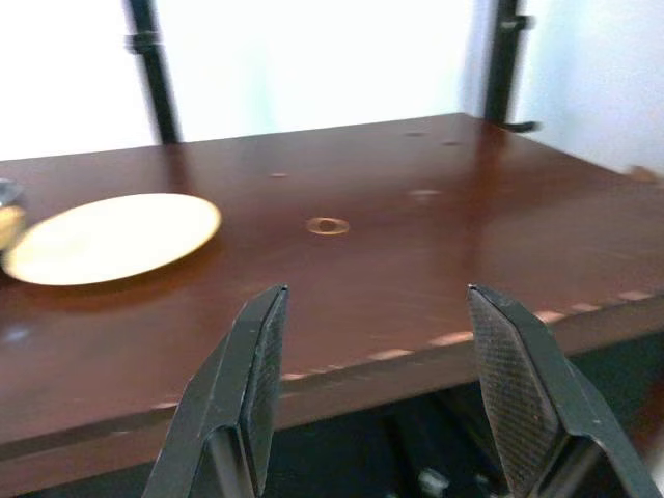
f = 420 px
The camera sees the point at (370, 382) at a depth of 11 inches.
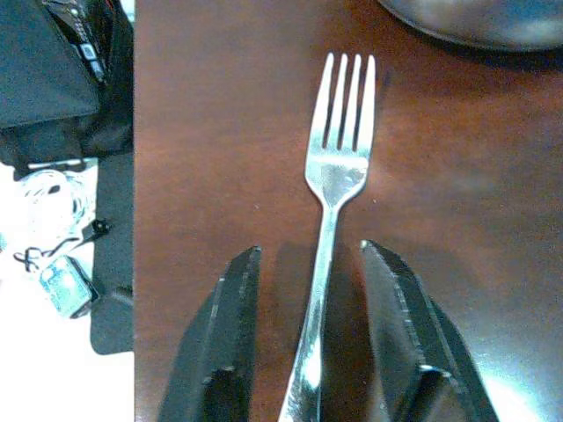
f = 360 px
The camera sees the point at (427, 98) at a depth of 5 inches.
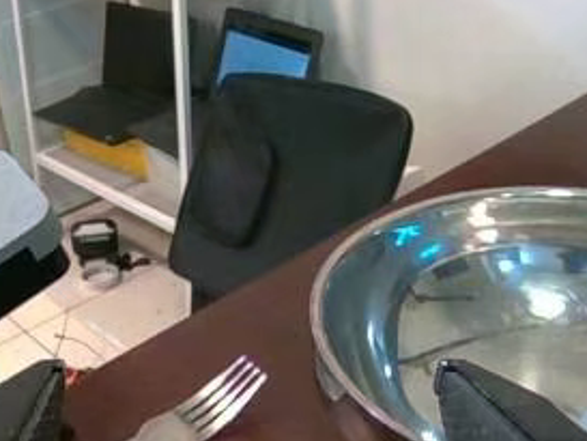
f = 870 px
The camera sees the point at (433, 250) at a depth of 13 inches.
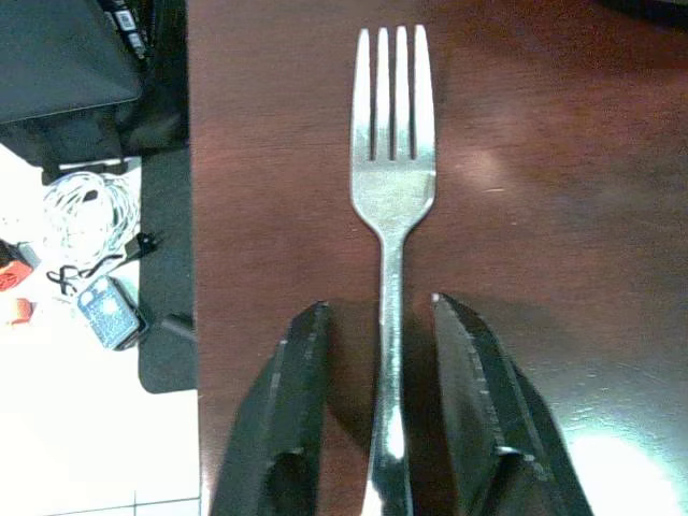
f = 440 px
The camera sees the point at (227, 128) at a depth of 5 inches.
